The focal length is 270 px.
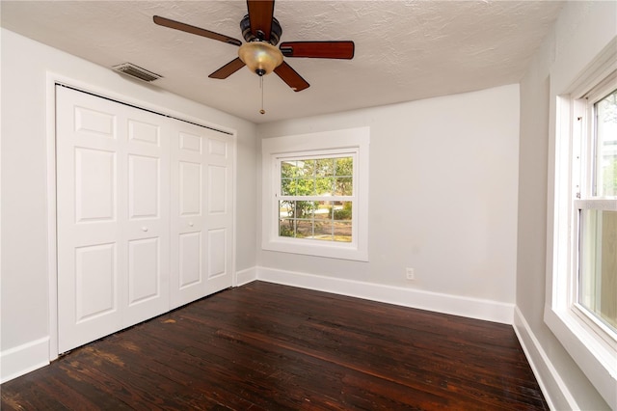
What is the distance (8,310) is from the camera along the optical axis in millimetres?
1767

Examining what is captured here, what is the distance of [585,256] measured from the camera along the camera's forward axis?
1399 mm

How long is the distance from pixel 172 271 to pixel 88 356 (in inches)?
36.8

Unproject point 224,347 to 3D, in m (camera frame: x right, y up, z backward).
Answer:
(-0.66, -1.11, -2.12)

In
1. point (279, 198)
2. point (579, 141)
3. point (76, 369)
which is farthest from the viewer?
point (279, 198)

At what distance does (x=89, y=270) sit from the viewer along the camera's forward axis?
2178 mm

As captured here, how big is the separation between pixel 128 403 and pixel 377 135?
3077mm

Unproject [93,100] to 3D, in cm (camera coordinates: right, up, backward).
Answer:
(-173, 84, -218)

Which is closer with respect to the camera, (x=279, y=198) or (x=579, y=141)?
(x=579, y=141)

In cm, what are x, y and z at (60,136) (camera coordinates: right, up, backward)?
(-183, 51, -200)

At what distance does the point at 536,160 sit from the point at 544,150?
169mm

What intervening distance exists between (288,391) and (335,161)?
2537 mm

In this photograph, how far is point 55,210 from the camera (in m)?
1.98

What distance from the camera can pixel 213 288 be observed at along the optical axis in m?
3.27

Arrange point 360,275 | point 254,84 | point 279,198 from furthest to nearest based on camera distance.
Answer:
point 279,198, point 360,275, point 254,84

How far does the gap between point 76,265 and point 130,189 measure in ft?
2.38

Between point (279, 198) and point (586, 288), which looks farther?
point (279, 198)

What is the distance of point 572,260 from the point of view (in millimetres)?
1453

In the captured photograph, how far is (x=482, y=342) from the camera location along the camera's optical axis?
221 centimetres

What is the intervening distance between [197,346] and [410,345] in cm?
169

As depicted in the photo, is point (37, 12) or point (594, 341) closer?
point (594, 341)

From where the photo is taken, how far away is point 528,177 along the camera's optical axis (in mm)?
2117

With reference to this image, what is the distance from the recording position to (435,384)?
1.70 m
